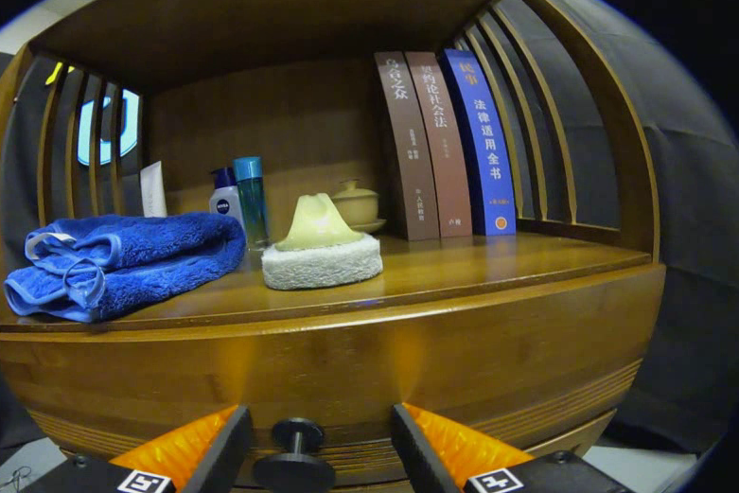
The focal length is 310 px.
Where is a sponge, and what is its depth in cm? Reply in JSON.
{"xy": [321, 256], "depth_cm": 17.1}
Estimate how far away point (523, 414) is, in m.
0.139
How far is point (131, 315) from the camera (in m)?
0.148
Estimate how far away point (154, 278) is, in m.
0.169
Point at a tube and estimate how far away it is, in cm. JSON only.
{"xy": [153, 190], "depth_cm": 37.0}
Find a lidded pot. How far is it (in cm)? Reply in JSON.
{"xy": [359, 204], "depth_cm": 36.9}
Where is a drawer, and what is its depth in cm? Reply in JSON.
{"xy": [329, 378], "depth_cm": 13.0}
